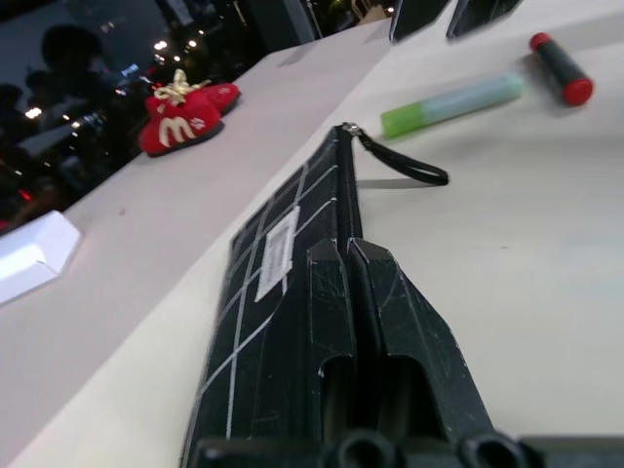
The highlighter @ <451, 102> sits 30.5 cm from the camera.
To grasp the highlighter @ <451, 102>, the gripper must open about 2.2 cm.
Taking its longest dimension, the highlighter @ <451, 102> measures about 11.0 cm.
